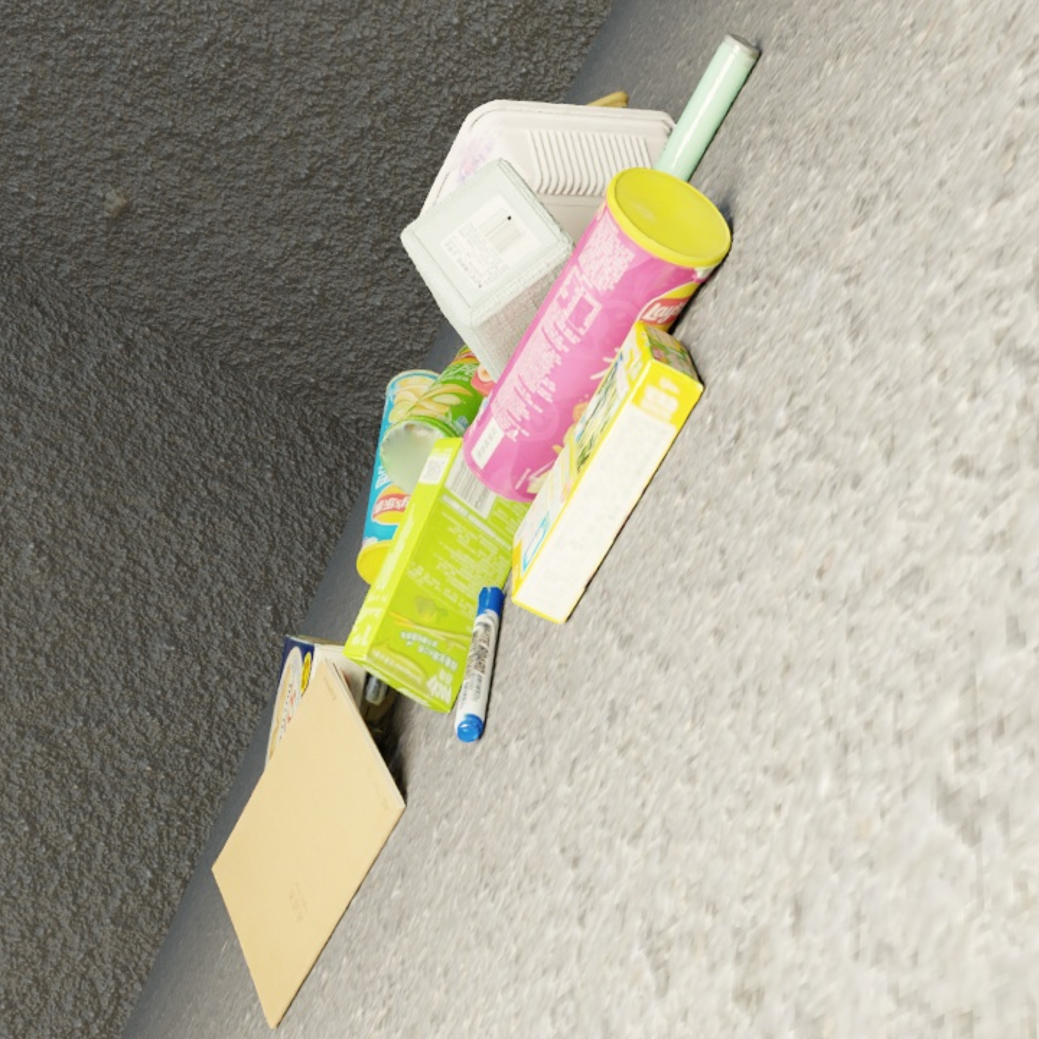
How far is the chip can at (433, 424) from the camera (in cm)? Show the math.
Edges: (483, 367), (387, 475)
Physical size across the line of sight ≈ 12.6 cm
Size in pixels = √((483 − 387)² + (475 − 367)²) = 144 px
Focal length ≈ 1320 px
Depth = focal length × physical size / size in pixels = 1320 × 12.6 / 144 = 115.5 cm
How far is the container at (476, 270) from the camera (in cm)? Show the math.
Edges: (403, 228), (507, 363)
Physical size across the line of sight ≈ 10.4 cm
Size in pixels = √((507 − 403)² + (363 − 228)²) = 170 px
Depth = focal length × physical size / size in pixels = 1320 × 10.4 / 170 = 80.8 cm
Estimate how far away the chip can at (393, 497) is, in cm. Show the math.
Edges: (414, 369), (364, 581)
Physical size across the line of sight ≈ 19.7 cm
Size in pixels = √((414 − 364)² + (581 − 369)²) = 218 px
Depth = focal length × physical size / size in pixels = 1320 × 19.7 / 218 = 119.3 cm
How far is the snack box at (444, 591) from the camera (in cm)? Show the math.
Edges: (460, 440), (362, 667)
Physical size across the line of sight ≈ 15.8 cm
Size in pixels = √((460 − 362)² + (667 − 440)²) = 247 px
Depth = focal length × physical size / size in pixels = 1320 × 15.8 / 247 = 84.4 cm
